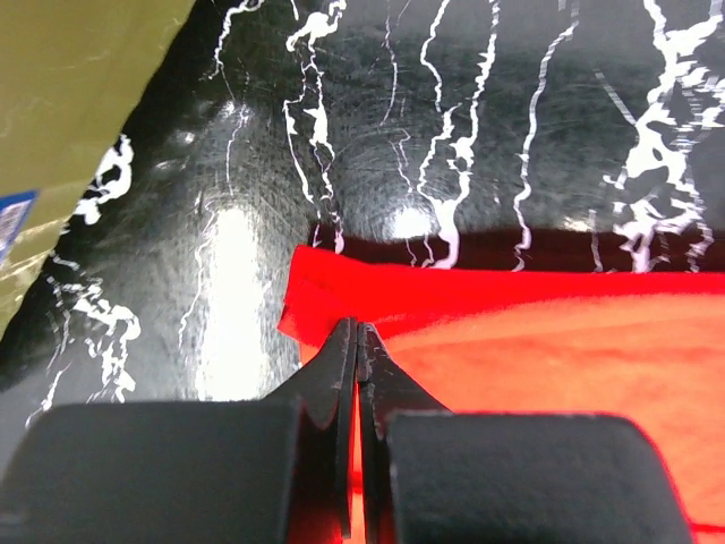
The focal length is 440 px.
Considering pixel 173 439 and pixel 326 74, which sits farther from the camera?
pixel 326 74

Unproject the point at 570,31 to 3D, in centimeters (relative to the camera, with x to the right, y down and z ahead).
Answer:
(8.9, -10.5, 18.8)

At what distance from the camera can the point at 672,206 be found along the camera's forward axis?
213 millimetres

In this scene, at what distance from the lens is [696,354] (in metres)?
0.23

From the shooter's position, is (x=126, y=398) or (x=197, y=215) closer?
(x=197, y=215)

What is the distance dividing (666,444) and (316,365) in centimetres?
25.0

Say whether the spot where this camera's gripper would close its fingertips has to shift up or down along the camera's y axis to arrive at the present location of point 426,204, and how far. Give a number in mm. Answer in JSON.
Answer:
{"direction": "up", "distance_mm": 52}

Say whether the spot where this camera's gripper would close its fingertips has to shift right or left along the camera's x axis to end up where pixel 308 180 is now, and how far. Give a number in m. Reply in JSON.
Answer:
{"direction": "left", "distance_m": 0.023}

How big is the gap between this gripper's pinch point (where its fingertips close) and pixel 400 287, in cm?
6.0

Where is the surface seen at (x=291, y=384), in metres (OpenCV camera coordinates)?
(-0.015, 0.022, 0.090)

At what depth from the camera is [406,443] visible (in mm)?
34

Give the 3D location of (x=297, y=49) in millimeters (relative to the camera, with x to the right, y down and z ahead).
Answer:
(-28, -94, 183)

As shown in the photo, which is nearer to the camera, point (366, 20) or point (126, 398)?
point (366, 20)

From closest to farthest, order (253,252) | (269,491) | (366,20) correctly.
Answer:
(269,491)
(366,20)
(253,252)

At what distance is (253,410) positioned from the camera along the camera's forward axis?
1.31 inches

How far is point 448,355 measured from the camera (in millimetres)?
225

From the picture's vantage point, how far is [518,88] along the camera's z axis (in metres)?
0.19

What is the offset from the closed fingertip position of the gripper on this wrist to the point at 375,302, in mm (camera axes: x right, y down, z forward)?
(7, -8, 53)

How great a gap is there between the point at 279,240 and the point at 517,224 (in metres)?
0.11

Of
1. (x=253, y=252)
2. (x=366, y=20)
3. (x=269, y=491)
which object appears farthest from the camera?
(x=253, y=252)

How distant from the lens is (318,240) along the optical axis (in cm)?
20.5

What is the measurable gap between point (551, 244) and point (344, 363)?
0.496 ft

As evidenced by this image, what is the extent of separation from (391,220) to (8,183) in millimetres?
139

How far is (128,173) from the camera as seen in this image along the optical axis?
191 mm

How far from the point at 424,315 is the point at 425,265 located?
2.5 centimetres

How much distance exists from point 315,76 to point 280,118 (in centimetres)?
2.3

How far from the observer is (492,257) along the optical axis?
214mm
